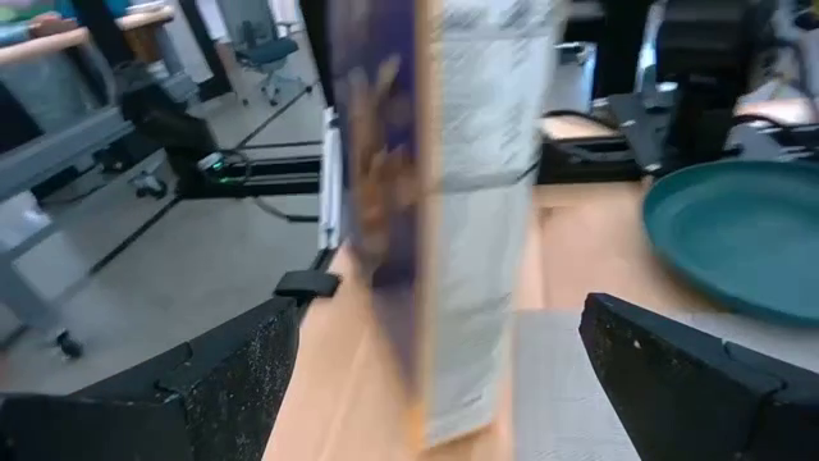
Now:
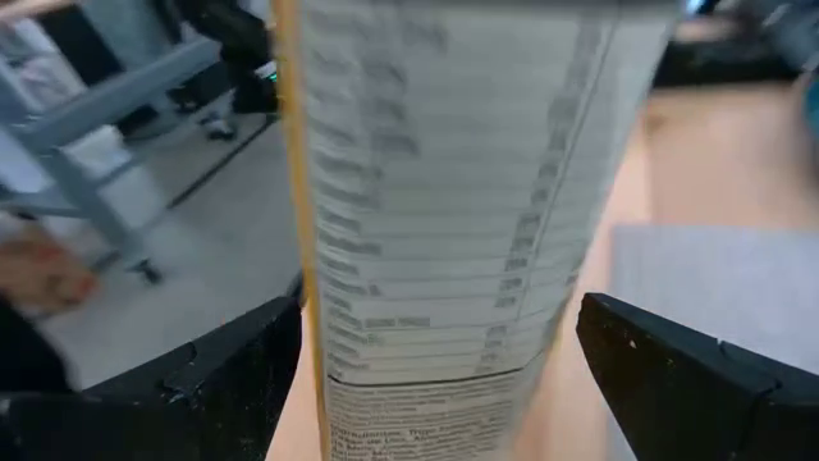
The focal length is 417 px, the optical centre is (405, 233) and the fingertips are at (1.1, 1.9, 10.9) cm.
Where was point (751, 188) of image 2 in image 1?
[614, 278]
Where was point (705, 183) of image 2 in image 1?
[582, 271]
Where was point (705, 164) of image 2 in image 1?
[582, 254]
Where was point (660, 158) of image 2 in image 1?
[550, 244]
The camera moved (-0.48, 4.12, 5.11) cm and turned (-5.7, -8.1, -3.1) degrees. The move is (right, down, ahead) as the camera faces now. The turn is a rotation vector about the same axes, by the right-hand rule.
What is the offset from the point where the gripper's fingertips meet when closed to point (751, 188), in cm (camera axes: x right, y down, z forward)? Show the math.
Same point in image 1: (614, 278)
Lens distortion: small
Without the rotation = (614, 278) rotated by (5.7, 8.1, 3.1) degrees = (690, 252)
Shift in y = 252 - 188 = 64 px
Pixels from centre = 252 - 233 = 19 px
Depth = (focal length * move down - pixels from centre * move ahead) / shift = (417 * 4.12 - 19 * 5.11) / 64 = (1718.04 - 97.09) / 64 = 1620.95 / 64 = 25.3 cm
Right of the camera ~ 21.3 cm
Down from the camera ~ -2.7 cm
Offset = (right, down, depth) - fingertips = (21.3, -2.7, 25.3) - (1.1, 1.9, 10.9) = (20.2, -4.6, 14.4) cm
Would closing now pinch that exact spot? no
